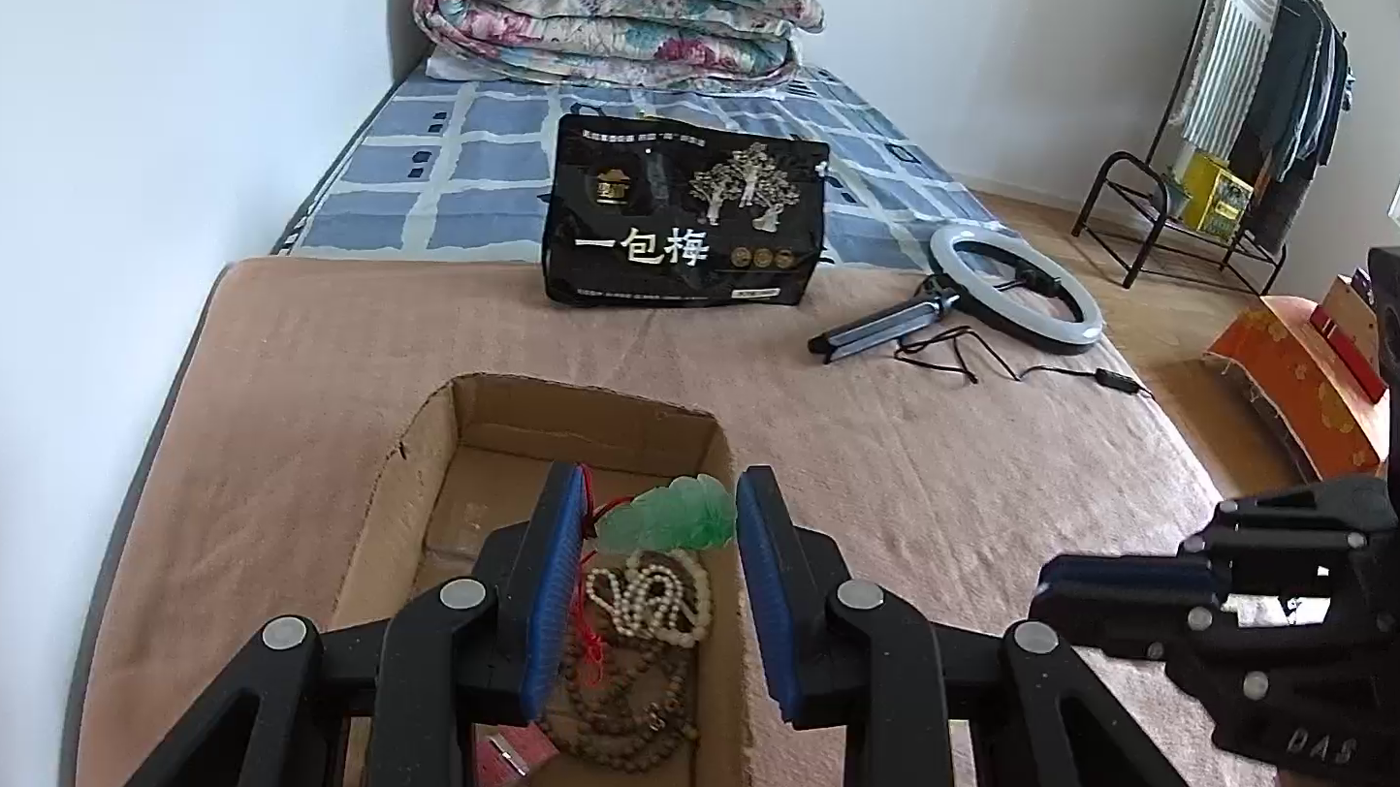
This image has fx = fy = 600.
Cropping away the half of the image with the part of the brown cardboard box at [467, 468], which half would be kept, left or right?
Right

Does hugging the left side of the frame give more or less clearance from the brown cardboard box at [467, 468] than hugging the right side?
Less

